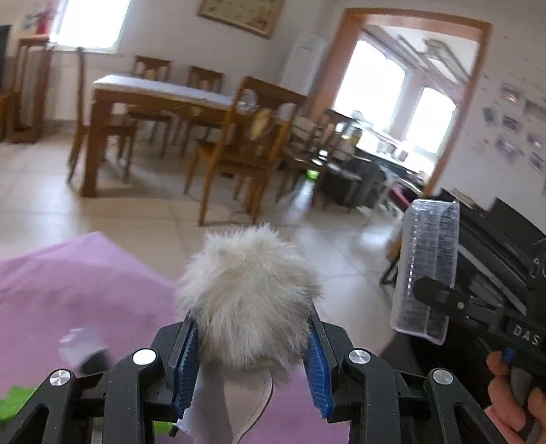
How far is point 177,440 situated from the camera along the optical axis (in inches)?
6.79

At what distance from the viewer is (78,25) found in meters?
1.987

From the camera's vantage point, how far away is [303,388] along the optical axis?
263mm

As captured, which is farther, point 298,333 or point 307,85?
point 307,85

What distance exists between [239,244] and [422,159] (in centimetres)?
462.4

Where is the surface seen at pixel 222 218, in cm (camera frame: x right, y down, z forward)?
(-36.4, -2.9, 203.3)

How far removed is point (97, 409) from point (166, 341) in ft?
0.114

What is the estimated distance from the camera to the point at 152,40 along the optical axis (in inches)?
98.13

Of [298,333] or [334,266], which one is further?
[334,266]

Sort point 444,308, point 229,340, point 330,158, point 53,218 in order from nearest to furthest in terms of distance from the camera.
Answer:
1. point 229,340
2. point 444,308
3. point 53,218
4. point 330,158

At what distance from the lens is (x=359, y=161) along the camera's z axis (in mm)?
2944

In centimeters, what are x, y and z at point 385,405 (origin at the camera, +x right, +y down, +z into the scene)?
(3.0, 4.5, 5.7)

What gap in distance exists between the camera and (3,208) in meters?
1.180

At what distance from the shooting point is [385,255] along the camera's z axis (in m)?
2.537

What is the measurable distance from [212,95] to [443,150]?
1962 mm

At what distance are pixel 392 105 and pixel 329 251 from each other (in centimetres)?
345.0

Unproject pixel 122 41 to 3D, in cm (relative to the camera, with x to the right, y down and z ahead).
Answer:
(-157.3, -200.8, 233.9)

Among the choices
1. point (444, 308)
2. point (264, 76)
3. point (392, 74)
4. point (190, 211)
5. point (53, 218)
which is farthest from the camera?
point (392, 74)

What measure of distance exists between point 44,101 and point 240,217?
239.6 centimetres

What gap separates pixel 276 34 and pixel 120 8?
191.7 centimetres

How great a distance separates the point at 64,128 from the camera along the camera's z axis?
2.448 m

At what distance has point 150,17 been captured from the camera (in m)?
2.336
